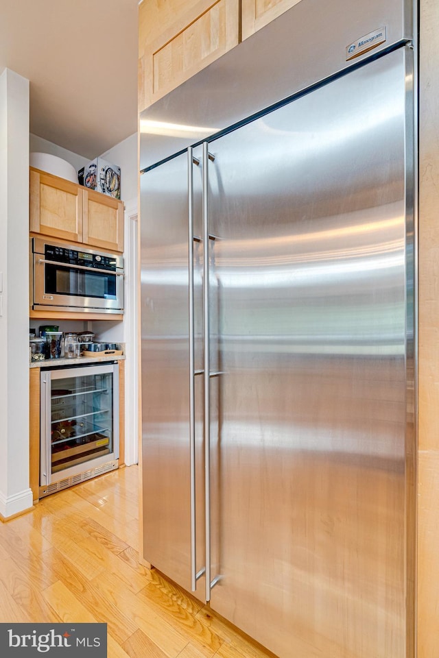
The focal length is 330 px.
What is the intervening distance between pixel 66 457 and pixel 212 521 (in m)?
1.63

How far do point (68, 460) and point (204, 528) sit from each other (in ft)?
5.18

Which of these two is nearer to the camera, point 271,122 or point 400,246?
point 400,246

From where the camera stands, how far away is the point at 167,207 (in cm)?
141

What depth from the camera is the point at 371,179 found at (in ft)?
2.87

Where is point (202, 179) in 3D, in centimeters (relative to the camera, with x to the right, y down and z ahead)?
(-7, -57, 126)

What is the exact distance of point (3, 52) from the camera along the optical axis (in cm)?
192

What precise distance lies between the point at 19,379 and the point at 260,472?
1731 millimetres

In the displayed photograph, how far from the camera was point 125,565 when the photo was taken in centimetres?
162

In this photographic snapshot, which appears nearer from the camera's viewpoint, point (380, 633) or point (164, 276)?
point (380, 633)

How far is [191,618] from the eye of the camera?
4.35ft

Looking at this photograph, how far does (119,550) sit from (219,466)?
0.97 meters

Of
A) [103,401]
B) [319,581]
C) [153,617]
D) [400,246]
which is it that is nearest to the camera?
[400,246]

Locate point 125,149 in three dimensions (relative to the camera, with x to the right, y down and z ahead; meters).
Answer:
(-0.80, -1.55, 2.82)

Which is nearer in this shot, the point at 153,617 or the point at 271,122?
the point at 271,122

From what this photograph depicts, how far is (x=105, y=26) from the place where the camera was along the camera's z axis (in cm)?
176

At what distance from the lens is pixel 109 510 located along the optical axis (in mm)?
2121

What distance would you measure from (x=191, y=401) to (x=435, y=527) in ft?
2.72

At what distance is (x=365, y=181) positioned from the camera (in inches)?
34.8

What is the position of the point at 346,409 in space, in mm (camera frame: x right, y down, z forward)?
(362, 229, 935)

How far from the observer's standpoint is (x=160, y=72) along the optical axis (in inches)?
57.6

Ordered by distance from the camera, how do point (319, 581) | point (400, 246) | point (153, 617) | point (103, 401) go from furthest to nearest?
point (103, 401), point (153, 617), point (319, 581), point (400, 246)

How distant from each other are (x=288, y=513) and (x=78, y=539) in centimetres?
138
